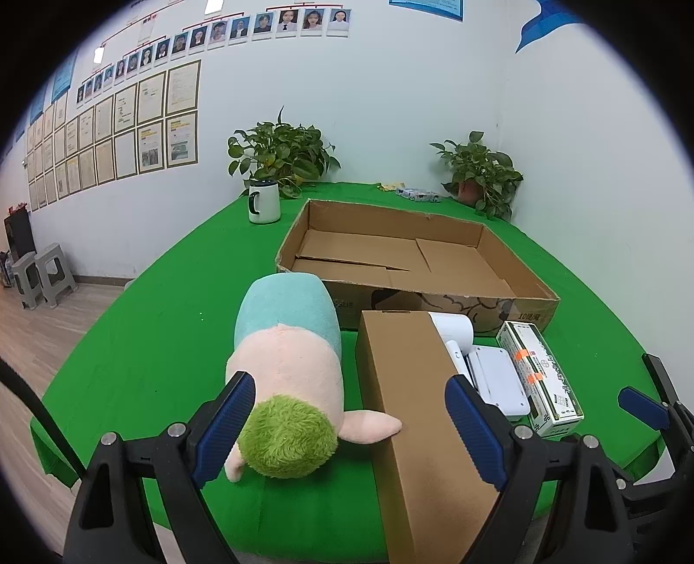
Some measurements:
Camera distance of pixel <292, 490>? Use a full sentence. As far as I can tell, pixel <292, 490> is 6.7 inches from the camera.
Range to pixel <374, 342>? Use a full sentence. The camera's distance to pixel <374, 342> comes out to 9.4 inches.
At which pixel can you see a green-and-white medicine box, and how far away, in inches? <542, 373>, 9.6 inches
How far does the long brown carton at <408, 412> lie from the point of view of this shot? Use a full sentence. Measured from the camera, the long brown carton at <408, 412> is 7.0 inches away.
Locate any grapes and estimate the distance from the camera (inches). No grapes in view, so I can't say.
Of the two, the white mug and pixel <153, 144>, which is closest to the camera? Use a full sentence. Of the white mug and pixel <153, 144>, nearest the camera position is the white mug.
